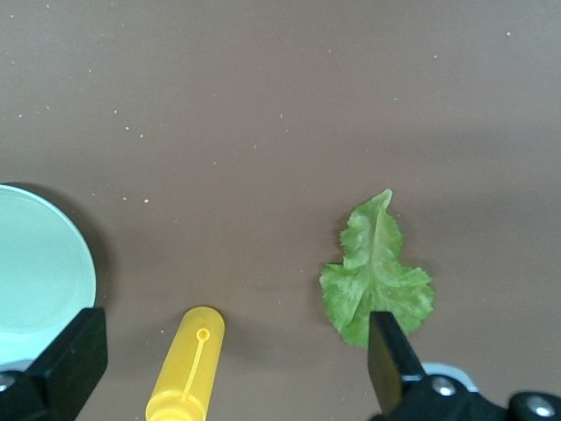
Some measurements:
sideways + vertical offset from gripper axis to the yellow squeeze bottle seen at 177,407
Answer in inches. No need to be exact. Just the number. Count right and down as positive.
(-2, 6)

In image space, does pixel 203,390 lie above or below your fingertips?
below

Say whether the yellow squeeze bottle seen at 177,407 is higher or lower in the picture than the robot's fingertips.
lower

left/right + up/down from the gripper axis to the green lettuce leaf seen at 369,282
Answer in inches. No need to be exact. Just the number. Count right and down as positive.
(5, 4)

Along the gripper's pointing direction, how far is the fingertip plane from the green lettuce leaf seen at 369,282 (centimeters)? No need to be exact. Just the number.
29

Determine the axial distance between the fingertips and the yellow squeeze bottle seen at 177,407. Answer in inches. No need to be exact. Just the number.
6

